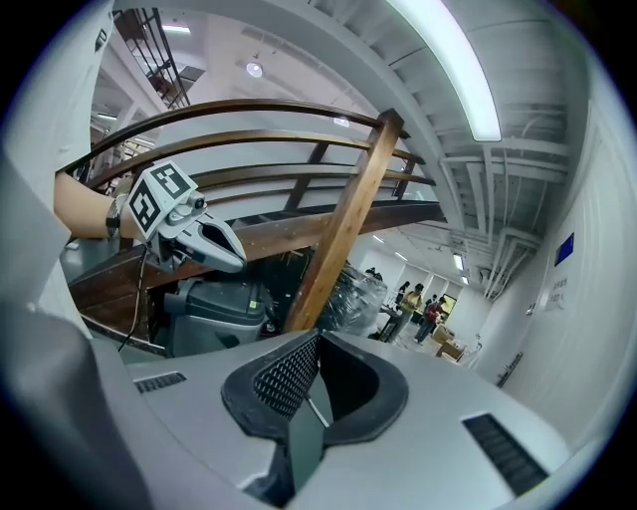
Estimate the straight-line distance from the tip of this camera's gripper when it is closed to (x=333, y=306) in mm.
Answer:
1431

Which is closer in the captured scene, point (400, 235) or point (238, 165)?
point (238, 165)

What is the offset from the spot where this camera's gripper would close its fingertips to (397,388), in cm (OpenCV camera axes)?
(3.6, -0.4, -6.5)

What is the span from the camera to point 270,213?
203.7 cm

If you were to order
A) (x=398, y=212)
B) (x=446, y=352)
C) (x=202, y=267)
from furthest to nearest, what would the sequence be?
(x=446, y=352)
(x=398, y=212)
(x=202, y=267)

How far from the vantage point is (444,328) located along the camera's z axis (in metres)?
4.448

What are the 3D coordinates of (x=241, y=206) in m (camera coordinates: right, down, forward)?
(-1.088, -0.690, 1.871)

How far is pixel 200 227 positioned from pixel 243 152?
2064 mm

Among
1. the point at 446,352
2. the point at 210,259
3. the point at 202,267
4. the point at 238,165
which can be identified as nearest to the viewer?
the point at 210,259

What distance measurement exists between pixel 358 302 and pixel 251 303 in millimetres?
967

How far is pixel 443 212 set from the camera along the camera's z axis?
71.87 inches

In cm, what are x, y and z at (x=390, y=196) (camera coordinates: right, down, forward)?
(158.2, -136.0, 308.7)

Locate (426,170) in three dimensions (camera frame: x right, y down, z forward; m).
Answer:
(1.134, -0.923, 1.286)

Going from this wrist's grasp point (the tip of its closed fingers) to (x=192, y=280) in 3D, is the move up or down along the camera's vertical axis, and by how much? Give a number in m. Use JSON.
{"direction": "down", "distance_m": 0.080}

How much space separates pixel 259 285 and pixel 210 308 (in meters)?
0.446

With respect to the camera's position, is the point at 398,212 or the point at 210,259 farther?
the point at 398,212

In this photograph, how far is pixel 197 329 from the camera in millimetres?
637

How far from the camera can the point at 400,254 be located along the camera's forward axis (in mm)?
4846

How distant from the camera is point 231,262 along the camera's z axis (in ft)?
0.678

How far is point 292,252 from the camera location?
55.92 inches

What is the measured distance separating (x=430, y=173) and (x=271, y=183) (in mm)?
1996

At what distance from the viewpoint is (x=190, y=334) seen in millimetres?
626

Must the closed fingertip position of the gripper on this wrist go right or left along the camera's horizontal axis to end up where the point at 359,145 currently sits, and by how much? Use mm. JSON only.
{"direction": "right", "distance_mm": 262}

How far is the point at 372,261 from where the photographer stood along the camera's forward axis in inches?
180.58

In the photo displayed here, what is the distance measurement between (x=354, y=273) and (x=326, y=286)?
0.599 meters

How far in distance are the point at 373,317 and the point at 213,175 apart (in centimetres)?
185.7

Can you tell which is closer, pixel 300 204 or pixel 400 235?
pixel 300 204
